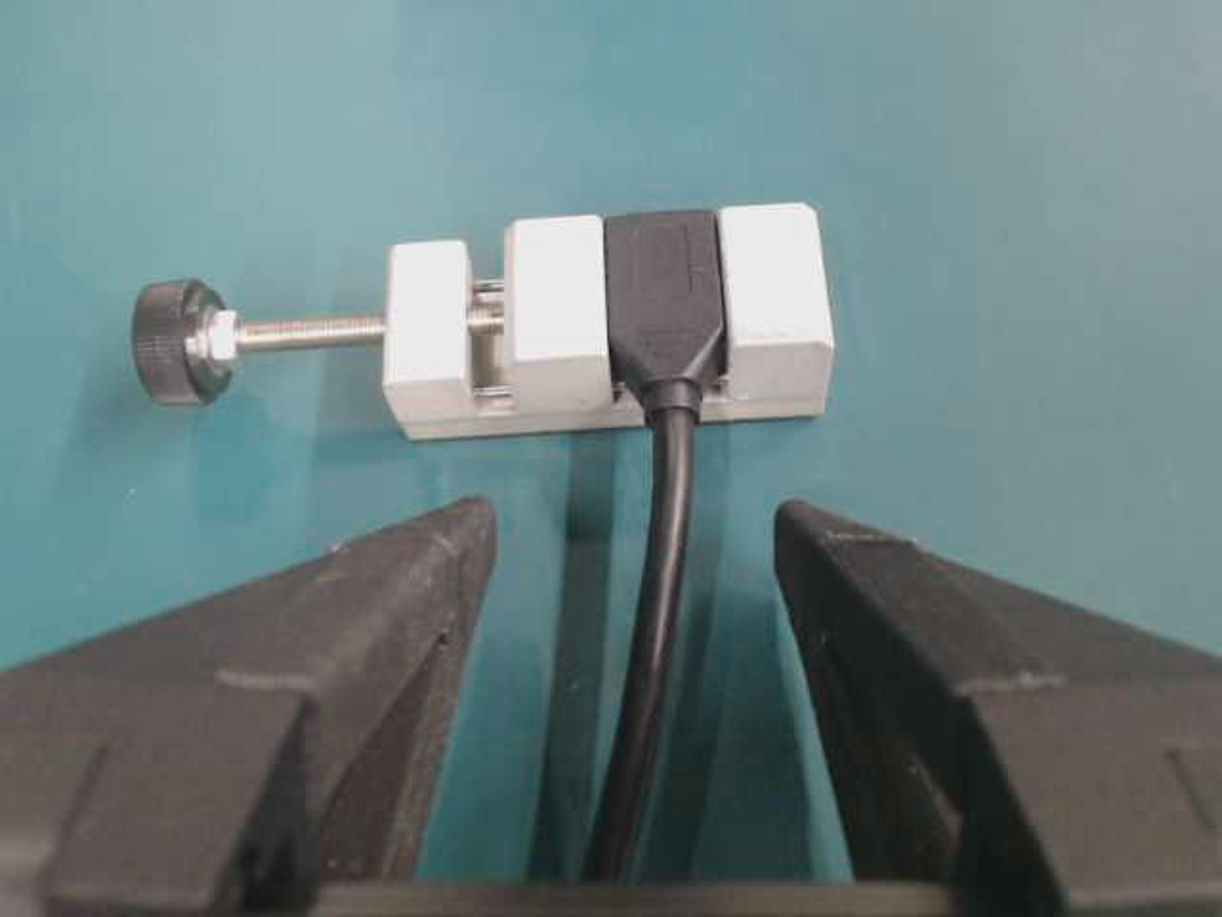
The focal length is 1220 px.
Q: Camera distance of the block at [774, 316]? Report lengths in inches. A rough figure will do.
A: 7 in
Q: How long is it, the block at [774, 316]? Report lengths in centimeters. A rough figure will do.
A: 3 cm
